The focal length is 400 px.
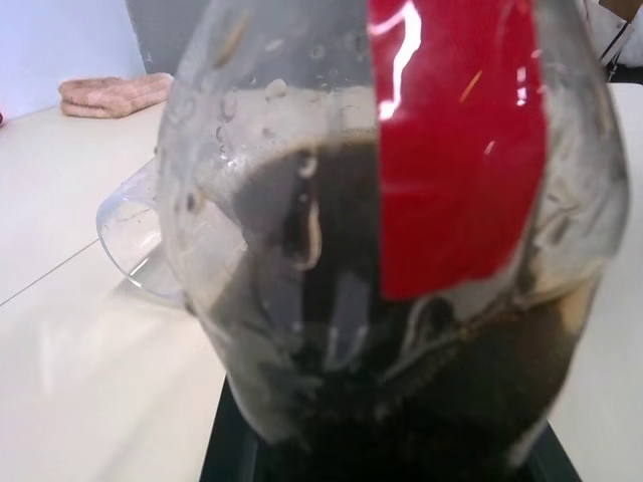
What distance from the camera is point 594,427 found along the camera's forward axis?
0.485 feet

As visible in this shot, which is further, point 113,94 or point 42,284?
point 113,94

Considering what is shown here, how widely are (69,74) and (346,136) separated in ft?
2.476

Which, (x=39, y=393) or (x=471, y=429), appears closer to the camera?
(x=471, y=429)

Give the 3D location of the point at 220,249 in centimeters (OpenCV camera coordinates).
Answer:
(-3.1, 0.2, 11.8)

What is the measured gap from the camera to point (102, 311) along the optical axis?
0.220 metres

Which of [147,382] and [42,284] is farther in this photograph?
[42,284]

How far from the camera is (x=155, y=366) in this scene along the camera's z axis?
0.186 meters

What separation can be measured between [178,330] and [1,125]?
22.77 inches

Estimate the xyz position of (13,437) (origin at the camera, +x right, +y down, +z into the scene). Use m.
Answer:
(-0.126, 0.079, 0.159)

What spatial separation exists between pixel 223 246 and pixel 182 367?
95 mm

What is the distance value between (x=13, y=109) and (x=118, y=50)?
9.74 inches

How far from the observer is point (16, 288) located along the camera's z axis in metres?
0.245

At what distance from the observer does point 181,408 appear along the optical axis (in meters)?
0.166

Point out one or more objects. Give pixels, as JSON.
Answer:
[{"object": "dark brown drink", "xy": [402, 402]}, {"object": "wine glass", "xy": [130, 245]}]

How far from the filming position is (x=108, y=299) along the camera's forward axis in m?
0.228

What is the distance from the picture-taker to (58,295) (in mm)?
236

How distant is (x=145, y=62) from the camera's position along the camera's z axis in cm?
82.8
